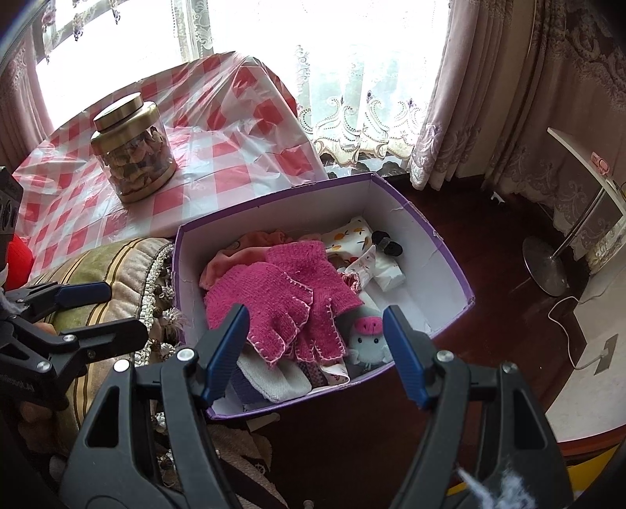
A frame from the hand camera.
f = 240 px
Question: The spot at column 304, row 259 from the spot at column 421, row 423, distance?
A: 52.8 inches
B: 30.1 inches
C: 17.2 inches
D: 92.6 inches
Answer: B

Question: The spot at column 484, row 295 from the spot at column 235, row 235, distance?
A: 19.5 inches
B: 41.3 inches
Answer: B

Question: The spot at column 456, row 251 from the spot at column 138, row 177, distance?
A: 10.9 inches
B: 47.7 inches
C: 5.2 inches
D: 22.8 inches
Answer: B

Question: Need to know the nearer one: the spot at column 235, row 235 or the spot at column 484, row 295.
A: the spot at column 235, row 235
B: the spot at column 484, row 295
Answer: A

